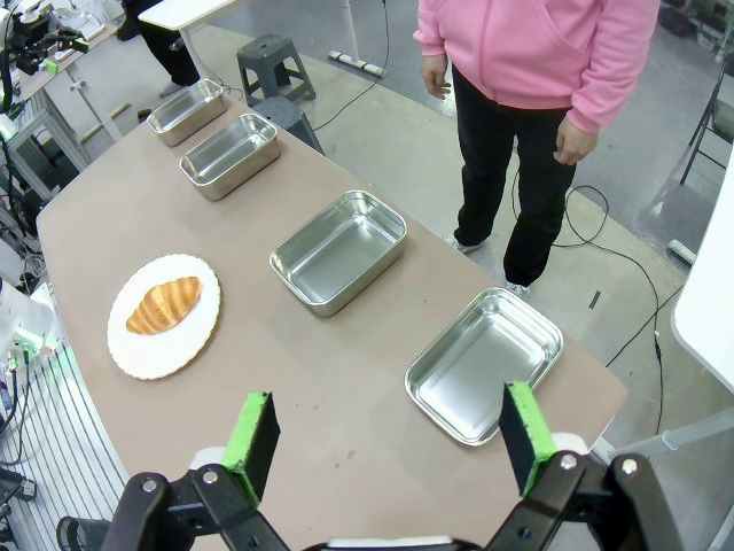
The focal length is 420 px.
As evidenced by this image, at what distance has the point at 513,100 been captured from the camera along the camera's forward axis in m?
0.79

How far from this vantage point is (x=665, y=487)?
1086 millimetres

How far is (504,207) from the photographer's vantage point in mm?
1764

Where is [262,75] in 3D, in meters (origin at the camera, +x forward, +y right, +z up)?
(2.072, -0.593, 1.178)

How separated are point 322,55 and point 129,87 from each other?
170.8 centimetres

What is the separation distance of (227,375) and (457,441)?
1.074ft

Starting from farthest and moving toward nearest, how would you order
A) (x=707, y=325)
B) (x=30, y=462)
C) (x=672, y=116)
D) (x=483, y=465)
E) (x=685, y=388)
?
(x=672, y=116) → (x=685, y=388) → (x=30, y=462) → (x=707, y=325) → (x=483, y=465)

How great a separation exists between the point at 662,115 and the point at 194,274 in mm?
2718

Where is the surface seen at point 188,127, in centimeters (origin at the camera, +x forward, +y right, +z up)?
(83.1, -40.5, 35.5)

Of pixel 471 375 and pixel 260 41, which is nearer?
pixel 471 375

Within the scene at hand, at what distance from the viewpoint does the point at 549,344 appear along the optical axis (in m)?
0.48

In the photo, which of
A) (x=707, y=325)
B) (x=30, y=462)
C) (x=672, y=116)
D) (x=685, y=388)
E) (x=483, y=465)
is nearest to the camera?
(x=483, y=465)

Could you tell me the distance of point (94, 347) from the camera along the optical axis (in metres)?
0.61

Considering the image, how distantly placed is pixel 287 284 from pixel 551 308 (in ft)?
4.08

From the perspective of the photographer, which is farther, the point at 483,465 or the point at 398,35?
the point at 398,35

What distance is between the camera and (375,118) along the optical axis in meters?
2.20

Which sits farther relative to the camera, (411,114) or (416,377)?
(411,114)

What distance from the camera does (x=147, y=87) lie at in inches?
107.64

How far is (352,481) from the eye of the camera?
46.8 cm

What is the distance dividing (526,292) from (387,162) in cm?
96.6

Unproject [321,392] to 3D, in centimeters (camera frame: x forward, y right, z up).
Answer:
(53.2, -6.0, -14.2)

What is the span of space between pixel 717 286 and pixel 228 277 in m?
0.82

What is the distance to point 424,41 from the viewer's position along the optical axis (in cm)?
87.9
